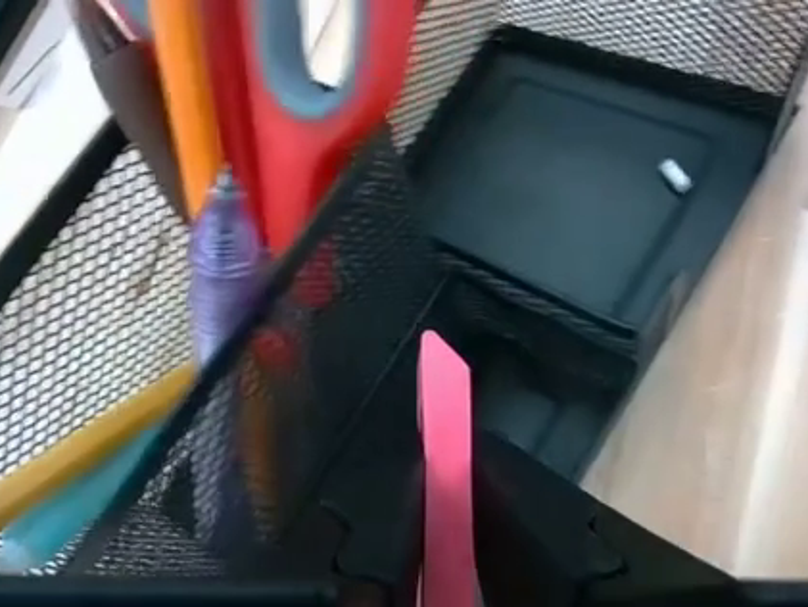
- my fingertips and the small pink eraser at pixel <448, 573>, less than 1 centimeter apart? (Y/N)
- N
